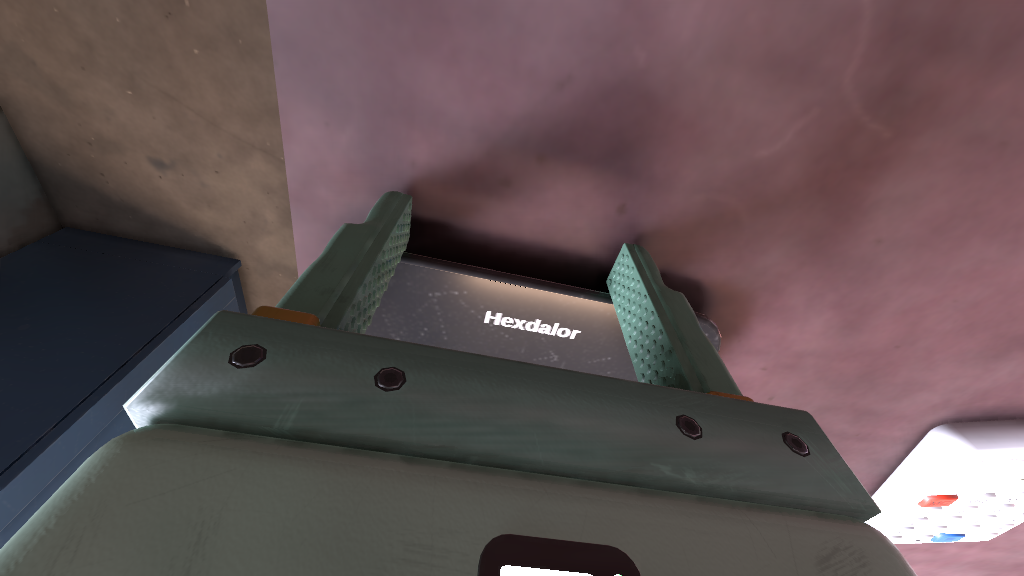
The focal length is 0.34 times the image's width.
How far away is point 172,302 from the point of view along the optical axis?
794 millimetres

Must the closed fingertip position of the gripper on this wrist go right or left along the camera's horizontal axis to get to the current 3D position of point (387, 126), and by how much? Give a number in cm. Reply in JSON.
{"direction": "left", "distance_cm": 4.5}

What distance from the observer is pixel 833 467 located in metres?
0.065

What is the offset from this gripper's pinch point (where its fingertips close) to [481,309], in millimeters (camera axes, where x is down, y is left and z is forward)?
(27, 14, 4)

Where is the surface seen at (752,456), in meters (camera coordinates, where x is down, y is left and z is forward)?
(0.028, -0.040, 0.063)

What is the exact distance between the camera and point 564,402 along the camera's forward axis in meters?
0.063

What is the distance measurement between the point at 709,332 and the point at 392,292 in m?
0.133

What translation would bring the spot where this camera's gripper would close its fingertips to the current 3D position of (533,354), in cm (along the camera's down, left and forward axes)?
(4.8, -0.8, 1.9)

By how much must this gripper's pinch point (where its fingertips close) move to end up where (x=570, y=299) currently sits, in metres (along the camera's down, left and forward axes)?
(0.023, -0.022, 0.000)

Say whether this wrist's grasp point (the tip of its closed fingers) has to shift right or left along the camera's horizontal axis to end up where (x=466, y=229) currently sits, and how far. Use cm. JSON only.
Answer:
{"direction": "left", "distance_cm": 2.0}

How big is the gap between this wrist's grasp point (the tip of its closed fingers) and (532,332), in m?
0.040

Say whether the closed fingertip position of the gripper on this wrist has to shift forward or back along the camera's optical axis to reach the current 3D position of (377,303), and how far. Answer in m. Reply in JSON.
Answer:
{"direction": "back", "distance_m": 0.036}

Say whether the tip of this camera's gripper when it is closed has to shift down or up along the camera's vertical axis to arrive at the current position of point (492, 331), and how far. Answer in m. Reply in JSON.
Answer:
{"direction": "down", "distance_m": 0.037}

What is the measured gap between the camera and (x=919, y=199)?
14.4 cm

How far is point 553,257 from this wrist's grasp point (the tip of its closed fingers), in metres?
0.020

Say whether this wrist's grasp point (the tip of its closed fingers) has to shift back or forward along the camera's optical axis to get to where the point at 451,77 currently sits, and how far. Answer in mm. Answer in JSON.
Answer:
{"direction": "back", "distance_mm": 29}

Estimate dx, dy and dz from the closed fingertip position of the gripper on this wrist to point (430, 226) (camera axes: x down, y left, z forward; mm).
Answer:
(-6, 35, 2)

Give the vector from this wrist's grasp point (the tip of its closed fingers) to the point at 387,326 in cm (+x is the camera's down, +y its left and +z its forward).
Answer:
(3.5, 5.5, 1.0)

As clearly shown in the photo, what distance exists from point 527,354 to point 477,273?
0.156 ft

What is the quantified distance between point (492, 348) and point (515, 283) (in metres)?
0.037
